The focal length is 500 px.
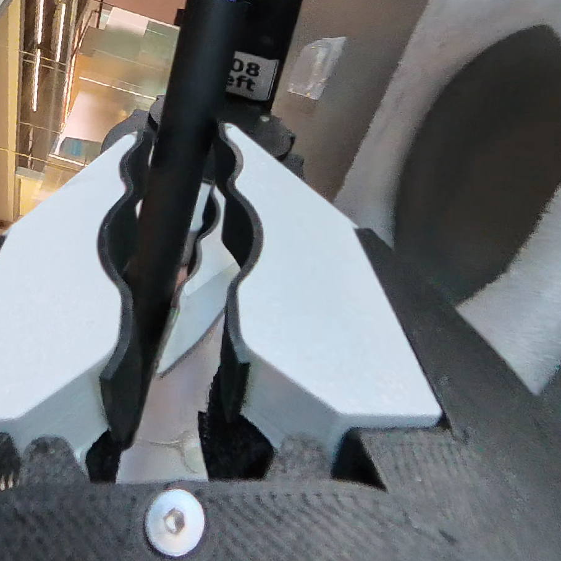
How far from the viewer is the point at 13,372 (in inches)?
2.66

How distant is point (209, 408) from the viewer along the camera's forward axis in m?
0.184

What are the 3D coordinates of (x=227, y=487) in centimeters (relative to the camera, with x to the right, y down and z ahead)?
(-0.7, 2.1, 5.9)

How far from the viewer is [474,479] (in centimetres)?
6.9

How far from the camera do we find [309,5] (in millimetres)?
362

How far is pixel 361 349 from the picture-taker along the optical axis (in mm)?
80

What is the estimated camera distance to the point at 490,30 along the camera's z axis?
0.527 ft

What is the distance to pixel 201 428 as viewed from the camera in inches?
7.07

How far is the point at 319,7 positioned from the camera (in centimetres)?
33.8

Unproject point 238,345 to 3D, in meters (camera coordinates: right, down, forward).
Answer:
(-0.007, 0.009, 0.077)

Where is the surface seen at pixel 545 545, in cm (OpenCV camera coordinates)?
(2.6, 2.6, 6.5)

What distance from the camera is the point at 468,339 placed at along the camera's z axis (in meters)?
0.084
